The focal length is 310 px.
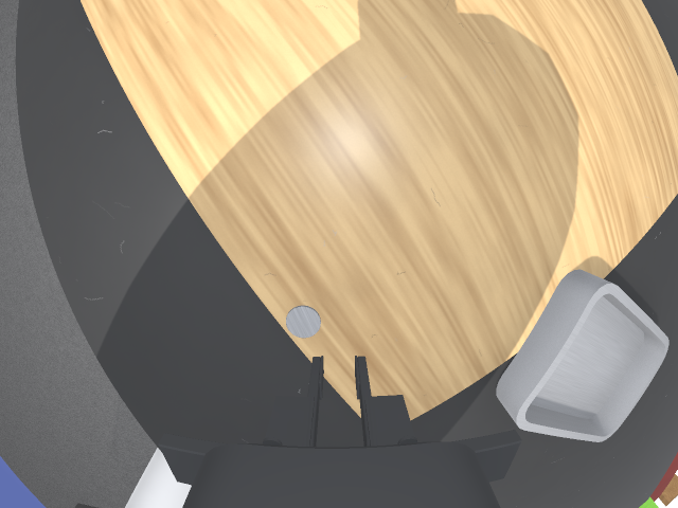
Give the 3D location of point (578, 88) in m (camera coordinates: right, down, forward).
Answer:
(0.155, -0.107, 0.141)

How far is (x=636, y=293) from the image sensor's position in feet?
0.591

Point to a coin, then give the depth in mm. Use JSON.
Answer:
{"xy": [303, 322], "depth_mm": 167}

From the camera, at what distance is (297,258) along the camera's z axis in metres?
0.161

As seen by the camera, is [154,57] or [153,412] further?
[153,412]

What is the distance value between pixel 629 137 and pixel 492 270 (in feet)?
0.520

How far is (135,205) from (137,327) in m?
0.078

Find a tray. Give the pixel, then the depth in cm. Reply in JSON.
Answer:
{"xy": [588, 367], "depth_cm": 18.6}

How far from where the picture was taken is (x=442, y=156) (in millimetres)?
151

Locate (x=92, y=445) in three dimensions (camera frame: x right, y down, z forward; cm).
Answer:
(-154.0, 119.5, 127.0)

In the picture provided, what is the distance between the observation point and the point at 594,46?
0.133 meters

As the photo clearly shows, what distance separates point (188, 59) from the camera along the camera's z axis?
13.4cm

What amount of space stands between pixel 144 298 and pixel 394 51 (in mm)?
201

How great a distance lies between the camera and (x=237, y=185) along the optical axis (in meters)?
0.151

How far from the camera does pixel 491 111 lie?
0.146 m

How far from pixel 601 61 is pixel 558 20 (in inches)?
1.73

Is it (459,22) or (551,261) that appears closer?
(459,22)

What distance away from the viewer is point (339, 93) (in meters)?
0.142
